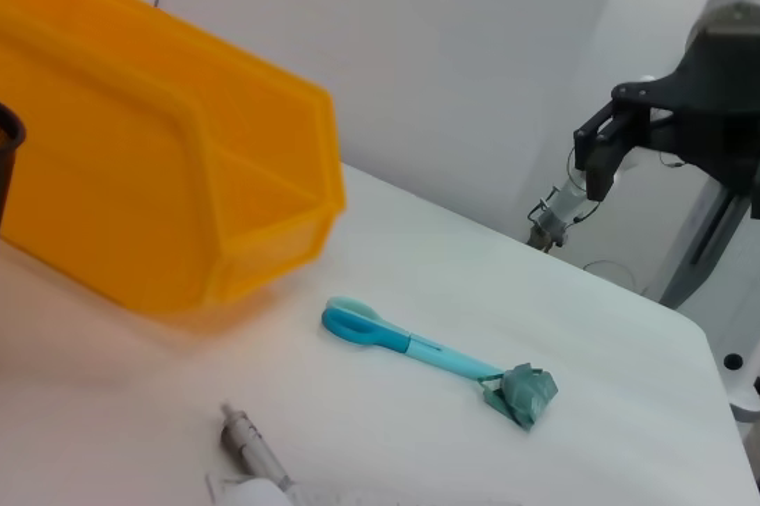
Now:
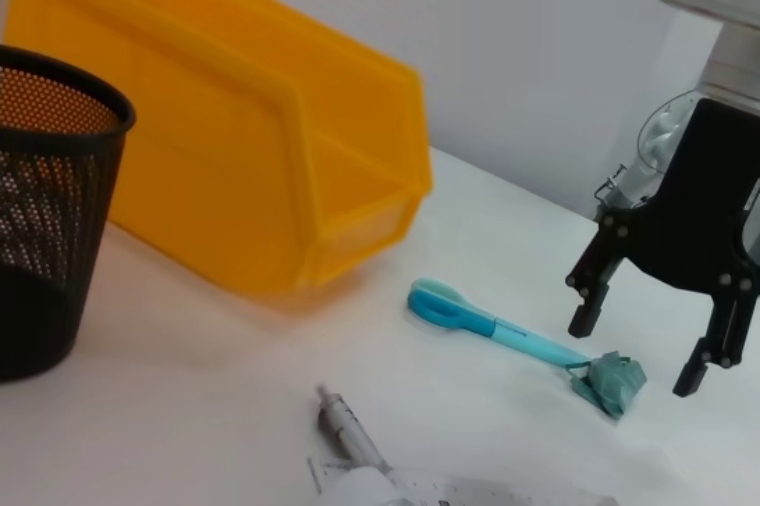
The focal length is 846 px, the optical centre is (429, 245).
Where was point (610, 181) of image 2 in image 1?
[543, 203]
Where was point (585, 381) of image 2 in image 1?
[498, 393]
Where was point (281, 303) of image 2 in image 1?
[189, 323]
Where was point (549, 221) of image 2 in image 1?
[470, 240]
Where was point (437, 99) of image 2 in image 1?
[360, 121]
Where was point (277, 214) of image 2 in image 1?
[180, 232]
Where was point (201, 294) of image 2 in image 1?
[104, 315]
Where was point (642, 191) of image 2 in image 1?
[574, 212]
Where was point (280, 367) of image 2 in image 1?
[184, 386]
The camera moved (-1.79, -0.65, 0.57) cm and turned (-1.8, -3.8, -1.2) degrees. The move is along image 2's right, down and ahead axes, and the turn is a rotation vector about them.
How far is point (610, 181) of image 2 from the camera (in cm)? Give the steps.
Same point in image 1: (543, 203)
Lens distortion: small
With the camera's turn undone = (543, 203) rotated by (1.8, 3.8, 1.2) degrees = (602, 179)
Shift in x = 602 - 610 = -8 px, too small to triangulate
Depth ≈ 204.6 cm
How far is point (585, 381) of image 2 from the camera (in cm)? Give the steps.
Same point in image 1: (498, 393)
Lens distortion: small
With the camera's turn undone = (498, 393) rotated by (1.8, 3.8, 1.2) degrees = (552, 369)
Shift in x = 552 - 585 = -33 px
Pixels from centre = 552 - 429 = 123 px
Depth = (focal length * move right - pixels from centre * move ahead) / shift = (846 * (-1.79) - 123 * 0.57) / (-33) = (-1514.34 - 70.11) / (-33) = -1584.45 / (-33) = 48.0 cm
